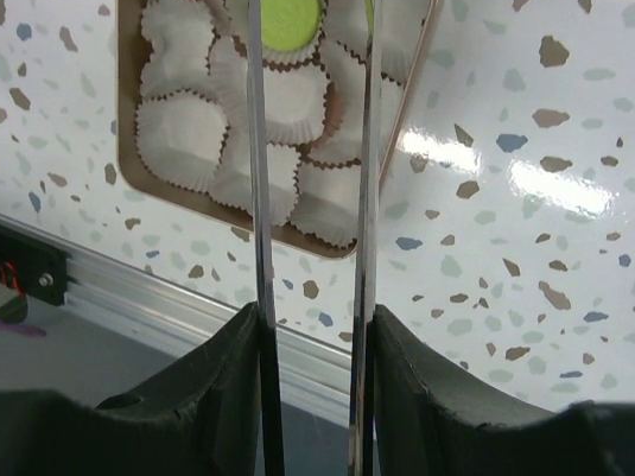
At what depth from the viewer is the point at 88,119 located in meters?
0.39

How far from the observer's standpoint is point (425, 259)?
0.36 meters

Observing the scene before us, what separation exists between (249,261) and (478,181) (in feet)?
0.66

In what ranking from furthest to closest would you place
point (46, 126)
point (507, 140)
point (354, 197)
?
point (46, 126) → point (354, 197) → point (507, 140)

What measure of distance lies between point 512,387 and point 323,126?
0.27 meters

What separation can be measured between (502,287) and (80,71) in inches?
14.69

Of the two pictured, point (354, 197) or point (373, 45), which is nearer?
point (373, 45)

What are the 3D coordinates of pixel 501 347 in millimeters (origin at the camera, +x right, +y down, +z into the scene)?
(150, 89, 376)

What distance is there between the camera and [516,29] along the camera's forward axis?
27.9 centimetres

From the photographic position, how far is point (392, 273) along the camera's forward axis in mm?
375

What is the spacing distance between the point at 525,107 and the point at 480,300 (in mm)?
148

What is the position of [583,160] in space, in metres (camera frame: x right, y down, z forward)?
(0.171, -0.050, 0.299)

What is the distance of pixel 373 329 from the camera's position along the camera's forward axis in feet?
0.42

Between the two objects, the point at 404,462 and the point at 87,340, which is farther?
the point at 87,340

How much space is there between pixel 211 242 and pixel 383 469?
1.068 ft

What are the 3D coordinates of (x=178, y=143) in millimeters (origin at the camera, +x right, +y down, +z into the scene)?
(-110, -75, 373)

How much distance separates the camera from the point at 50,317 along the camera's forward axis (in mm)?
521

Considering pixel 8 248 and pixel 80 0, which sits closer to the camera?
pixel 80 0

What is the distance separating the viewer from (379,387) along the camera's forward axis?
120 millimetres

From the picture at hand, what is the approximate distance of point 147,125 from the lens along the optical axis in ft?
1.15

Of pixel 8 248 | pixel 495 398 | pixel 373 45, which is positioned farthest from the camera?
pixel 8 248

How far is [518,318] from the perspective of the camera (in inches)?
14.19

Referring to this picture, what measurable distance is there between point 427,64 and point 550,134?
90 mm
